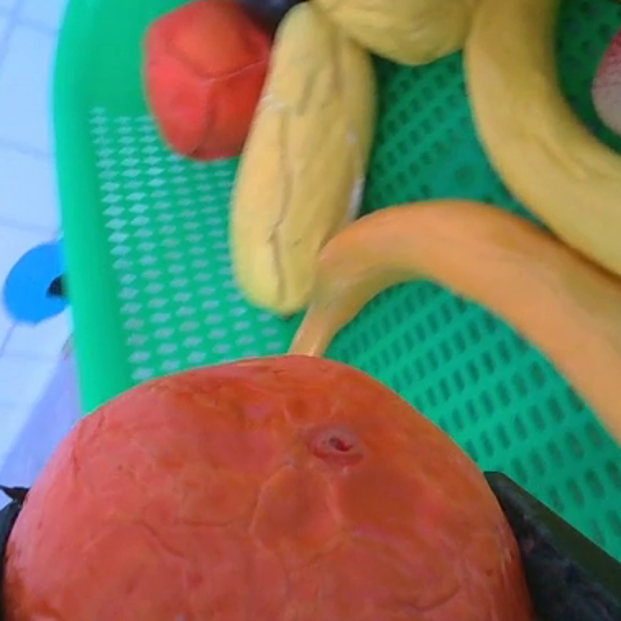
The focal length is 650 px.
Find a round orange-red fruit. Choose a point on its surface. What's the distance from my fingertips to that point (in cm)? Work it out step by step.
Where the fingertips would meet: pixel (274, 510), depth ≈ 9.5 cm
Round orange-red fruit: pixel (263, 513), depth ≈ 6.7 cm
Forward = object depth - fingertip depth = 6.7 - 9.5 = -2.8 cm
Right of the fingertips ≈ -0.2 cm
Down from the fingertips ≈ -1.0 cm
Straight-line distance = √(forward² + right² + down²) = √((-2.8)² + (-0.2)² + (-1.0)²) = 3.0 cm
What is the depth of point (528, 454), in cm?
20.1
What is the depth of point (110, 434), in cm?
7.5
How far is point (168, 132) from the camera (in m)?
0.31
